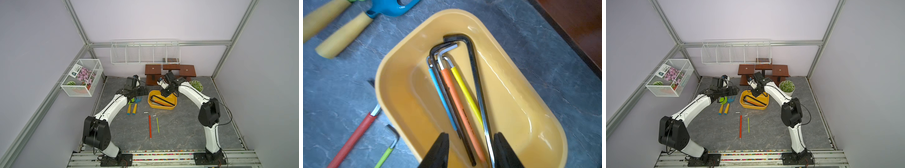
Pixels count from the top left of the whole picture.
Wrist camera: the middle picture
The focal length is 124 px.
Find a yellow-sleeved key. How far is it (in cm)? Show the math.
Position in the image: (465, 92)
Edge pixels: (446, 57), (482, 121)
Span in pixels = √((482 - 446)² + (121 - 57)²) = 73 px
True span ≈ 11.9 cm
Depth = focal length × true span / span in pixels = 124 × 11.9 / 73 = 20.2 cm
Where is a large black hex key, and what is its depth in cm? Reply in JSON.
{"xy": [477, 84], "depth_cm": 20.7}
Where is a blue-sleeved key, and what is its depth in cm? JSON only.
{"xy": [441, 96], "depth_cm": 21.0}
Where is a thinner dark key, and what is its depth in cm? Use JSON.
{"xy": [470, 153], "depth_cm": 20.6}
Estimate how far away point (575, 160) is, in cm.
21.2
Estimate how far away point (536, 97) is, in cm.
15.1
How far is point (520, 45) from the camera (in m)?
0.22
